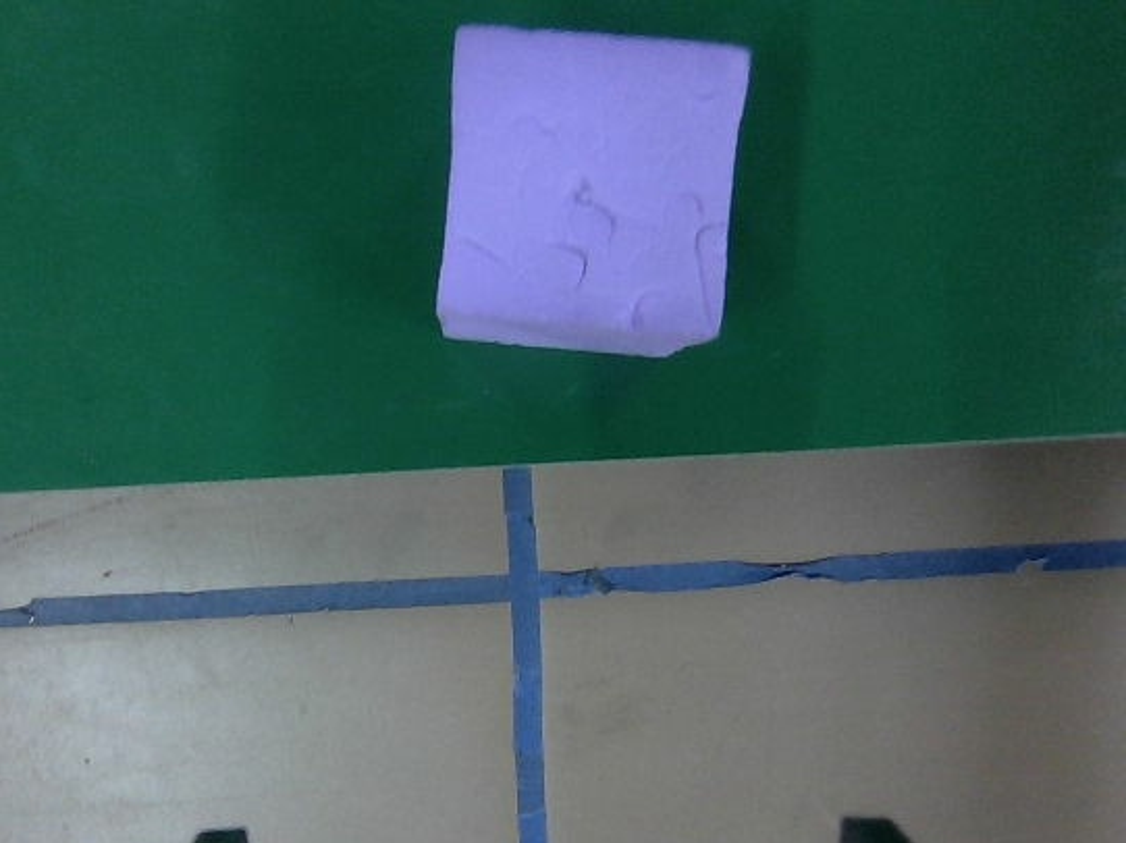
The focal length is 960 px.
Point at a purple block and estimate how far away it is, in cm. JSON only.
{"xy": [593, 140], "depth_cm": 20.1}
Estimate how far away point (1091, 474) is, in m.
0.337
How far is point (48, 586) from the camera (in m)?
0.343
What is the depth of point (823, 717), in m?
0.349
